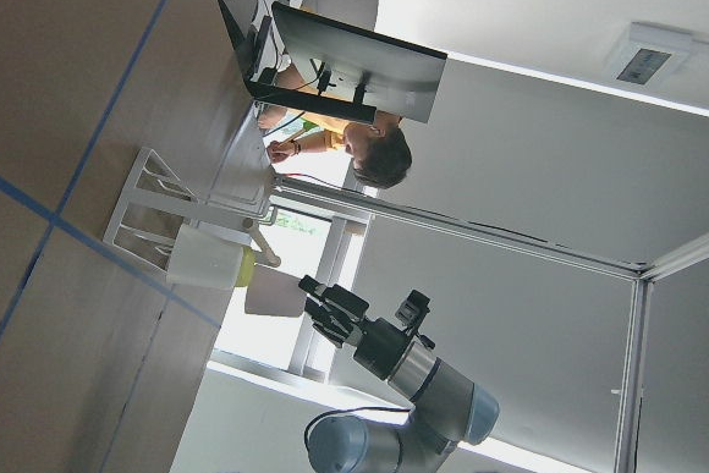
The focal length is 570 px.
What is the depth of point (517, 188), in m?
2.676
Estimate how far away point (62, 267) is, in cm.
62.3
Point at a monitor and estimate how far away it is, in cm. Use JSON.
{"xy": [393, 75], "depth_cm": 109.2}
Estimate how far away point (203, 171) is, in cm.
96.7
